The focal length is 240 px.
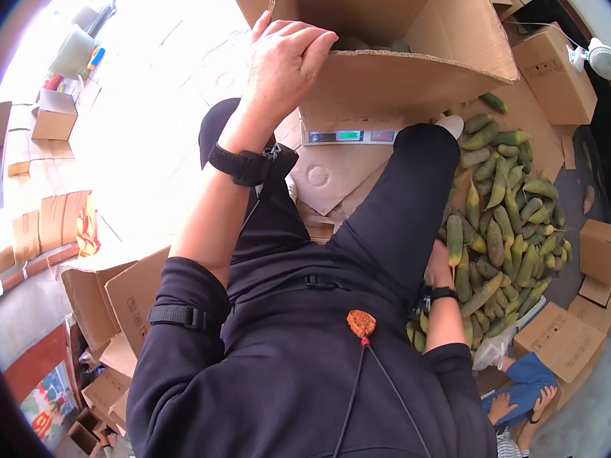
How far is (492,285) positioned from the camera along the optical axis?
24.82 inches

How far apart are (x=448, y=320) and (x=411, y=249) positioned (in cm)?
17.9

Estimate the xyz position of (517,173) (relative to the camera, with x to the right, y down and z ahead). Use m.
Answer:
(0.837, -0.226, 0.634)

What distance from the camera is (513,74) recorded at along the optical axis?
0.174m

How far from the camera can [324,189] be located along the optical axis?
780 millimetres

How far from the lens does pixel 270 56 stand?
0.167 metres

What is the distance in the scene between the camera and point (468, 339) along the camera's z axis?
0.675m

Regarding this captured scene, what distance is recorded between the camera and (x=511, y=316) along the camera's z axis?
75.7cm

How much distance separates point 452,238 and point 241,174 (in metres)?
0.731

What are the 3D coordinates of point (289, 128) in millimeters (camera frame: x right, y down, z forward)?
(-60, -343, 754)

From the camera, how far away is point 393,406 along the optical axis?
146 millimetres

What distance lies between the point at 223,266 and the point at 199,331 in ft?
0.314

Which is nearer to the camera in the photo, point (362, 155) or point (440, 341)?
point (440, 341)

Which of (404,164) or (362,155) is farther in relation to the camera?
(362,155)

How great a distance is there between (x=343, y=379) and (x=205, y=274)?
174 millimetres

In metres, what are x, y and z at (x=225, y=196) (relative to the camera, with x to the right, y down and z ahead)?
(-0.082, -0.033, 0.230)

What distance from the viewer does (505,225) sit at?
2.114 feet

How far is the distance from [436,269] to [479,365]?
89.0cm

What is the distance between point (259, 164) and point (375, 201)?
23.6cm

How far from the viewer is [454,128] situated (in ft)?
1.953
